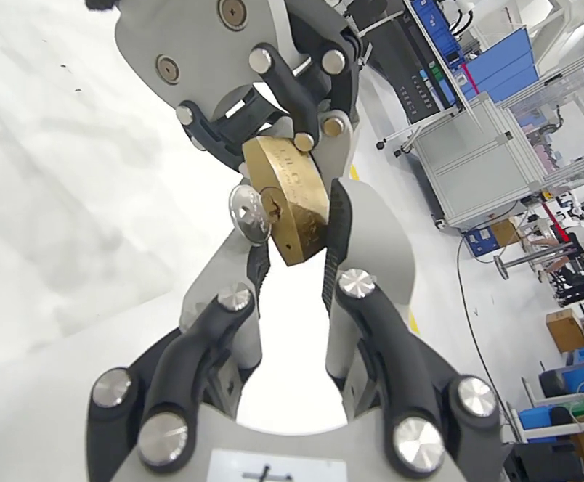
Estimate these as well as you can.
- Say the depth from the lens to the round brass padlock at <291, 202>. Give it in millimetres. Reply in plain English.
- I'd estimate 119 millimetres.
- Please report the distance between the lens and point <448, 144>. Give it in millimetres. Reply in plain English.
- Roughly 3031 millimetres from the viewpoint.
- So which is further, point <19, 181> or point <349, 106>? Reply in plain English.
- Point <19, 181> is farther.
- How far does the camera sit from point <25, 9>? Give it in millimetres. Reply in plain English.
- Roughly 246 millimetres.
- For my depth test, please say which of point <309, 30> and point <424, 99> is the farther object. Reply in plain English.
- I'd go with point <424, 99>.
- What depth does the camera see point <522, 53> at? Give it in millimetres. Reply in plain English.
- I'd estimate 5233 millimetres.
